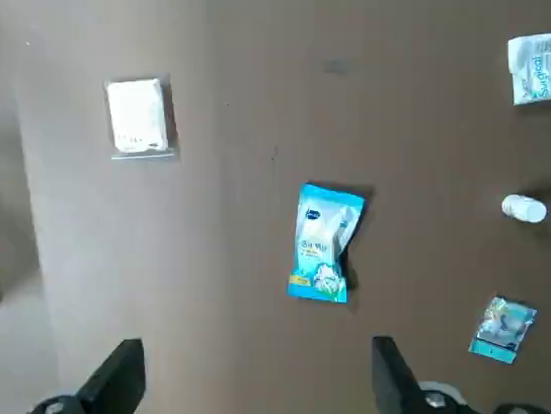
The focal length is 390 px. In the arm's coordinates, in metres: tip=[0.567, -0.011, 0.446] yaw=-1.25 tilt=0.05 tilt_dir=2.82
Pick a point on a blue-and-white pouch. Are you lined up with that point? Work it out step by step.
Blue-and-white pouch: pixel (324, 243)
Spot straight below the gripper: (286, 195)
Error right in the picture ≈ 0.057 m
Error up in the picture ≈ -0.070 m
Picture right, in the arm's axes = (cos(yaw), sin(yaw)) = (cos(-1.25), sin(-1.25)) = (0.315, -0.949)
Picture up, in the arm's axes = (-sin(yaw), cos(yaw)) = (0.949, 0.315)
Move = error right × picture right + error up × picture up = 0.057 × (0.315, -0.949) + (-0.070) × (0.949, 0.315) = (-0.048, -0.076) m
Goal = tip + move = (0.567, -0.011) + (-0.048, -0.076) = (0.519, -0.087) m
Length of the move = √((-0.048)² + (-0.076)²) = 0.090 m
Lined up (within 0.02 m)? 0.090 ≥ 0.02, so no
